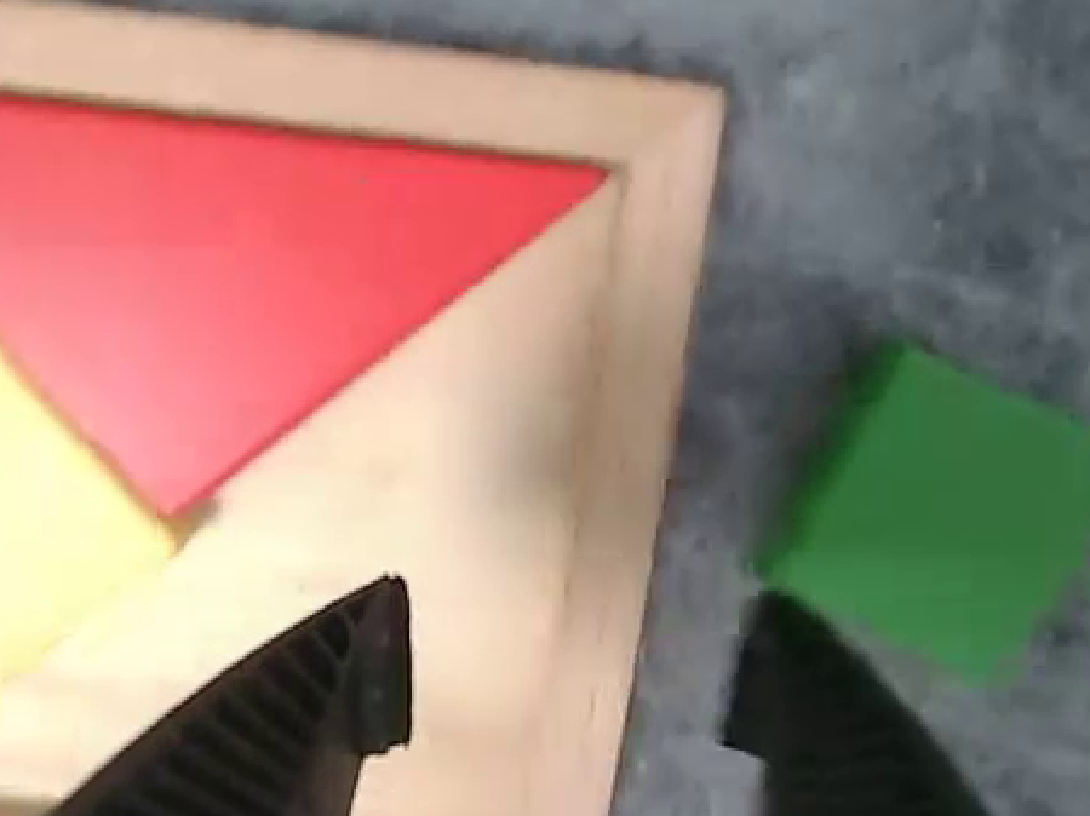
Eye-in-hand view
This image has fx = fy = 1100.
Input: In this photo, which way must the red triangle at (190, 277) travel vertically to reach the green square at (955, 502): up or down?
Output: down
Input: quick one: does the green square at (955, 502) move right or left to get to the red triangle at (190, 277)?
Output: left
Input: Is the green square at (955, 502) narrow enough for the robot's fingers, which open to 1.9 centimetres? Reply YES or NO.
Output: NO
